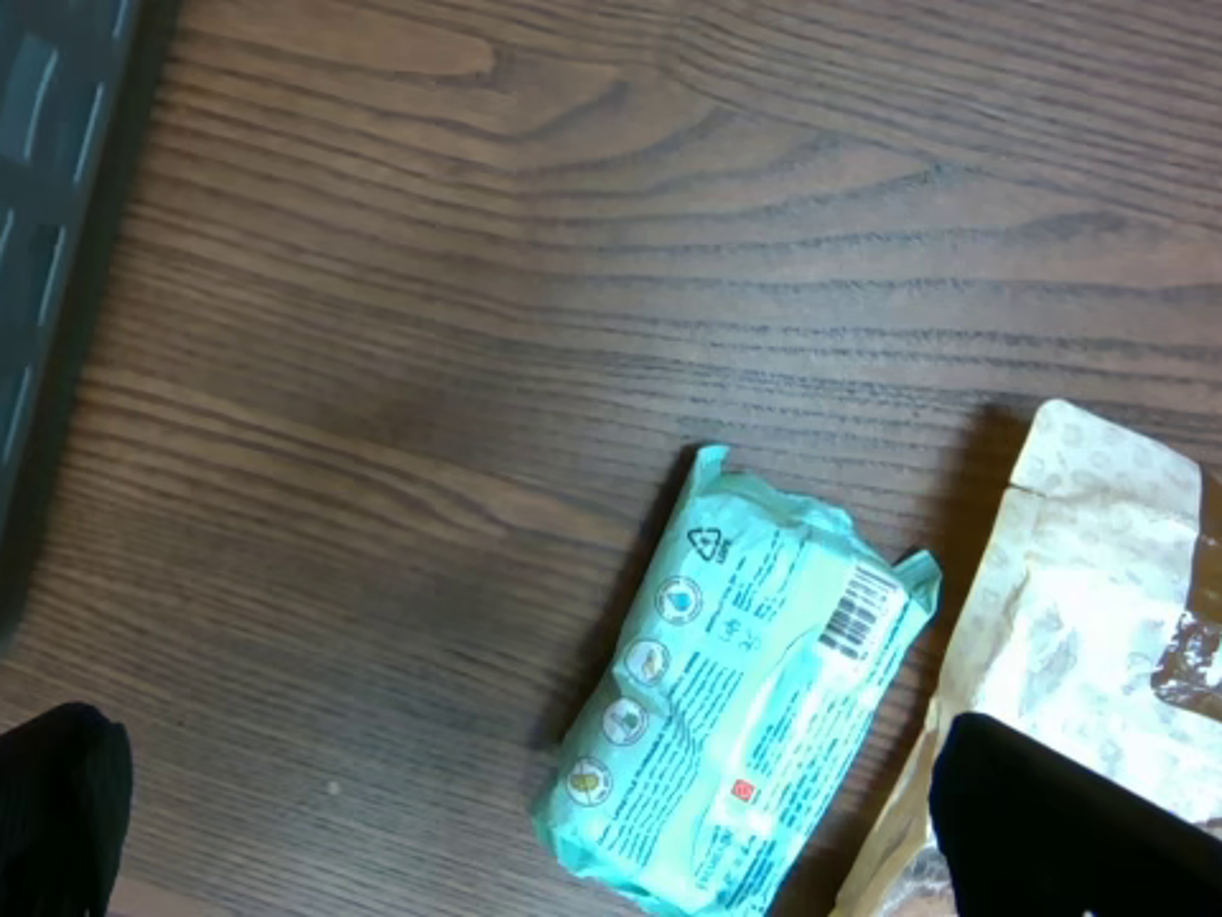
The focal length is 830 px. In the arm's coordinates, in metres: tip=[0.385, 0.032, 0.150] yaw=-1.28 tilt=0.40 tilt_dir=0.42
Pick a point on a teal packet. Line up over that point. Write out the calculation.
Teal packet: at (711, 742)
Where the gripper would land: (546, 542)
Offset right in the picture ≈ 0.046 m
Offset up in the picture ≈ -0.051 m
Picture right, in the arm's axes = (cos(yaw), sin(yaw)) = (cos(-1.28), sin(-1.28)) = (0.287, -0.958)
Picture up, in the arm's axes = (-sin(yaw), cos(yaw)) = (0.958, 0.287)
Move = offset right × picture right + offset up × picture up = 0.046 × (0.287, -0.958) + (-0.051) × (0.958, 0.287) = (-0.036, -0.059) m
Goal = tip + move = (0.385, 0.032) + (-0.036, -0.059) = (0.349, -0.027) m
Distance to move = √((-0.036)² + (-0.059)²) = 0.069 m
Lined up before moving (within 0.02 m)? 0.069 ≥ 0.02, so no
